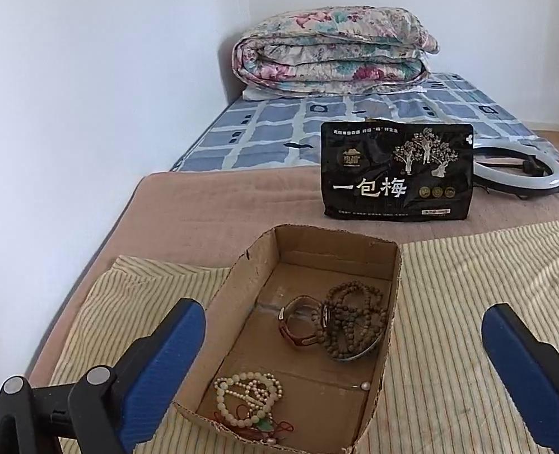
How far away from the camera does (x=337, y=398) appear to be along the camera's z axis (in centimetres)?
29.7

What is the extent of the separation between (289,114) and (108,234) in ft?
2.195

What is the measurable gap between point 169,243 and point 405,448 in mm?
439

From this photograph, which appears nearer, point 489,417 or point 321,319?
point 489,417

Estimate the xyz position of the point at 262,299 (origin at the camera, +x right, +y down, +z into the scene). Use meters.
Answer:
(-0.022, 0.087, 0.413)

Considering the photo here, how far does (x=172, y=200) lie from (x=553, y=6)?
199.4 cm

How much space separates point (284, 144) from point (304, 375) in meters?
0.615

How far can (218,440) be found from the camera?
28.0cm

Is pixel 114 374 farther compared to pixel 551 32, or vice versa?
pixel 551 32

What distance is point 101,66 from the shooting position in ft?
1.738

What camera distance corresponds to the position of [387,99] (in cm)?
110.0

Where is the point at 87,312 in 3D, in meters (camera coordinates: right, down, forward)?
(-0.275, 0.120, 0.422)

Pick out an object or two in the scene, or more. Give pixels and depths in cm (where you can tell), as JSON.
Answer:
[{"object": "ring light", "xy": [517, 172]}, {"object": "dark brown bead strand", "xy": [355, 319]}, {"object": "shallow cardboard box", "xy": [384, 285]}, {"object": "black snack bag", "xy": [396, 169], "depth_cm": 49.3}, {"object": "red cord", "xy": [285, 427]}, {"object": "folded floral quilt", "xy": [334, 51], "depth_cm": 109.4}]

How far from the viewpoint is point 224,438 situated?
282 millimetres

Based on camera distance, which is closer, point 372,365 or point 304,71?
point 372,365

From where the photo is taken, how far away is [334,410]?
0.941ft

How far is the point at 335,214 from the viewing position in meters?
0.544

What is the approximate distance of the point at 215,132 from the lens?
3.286 feet
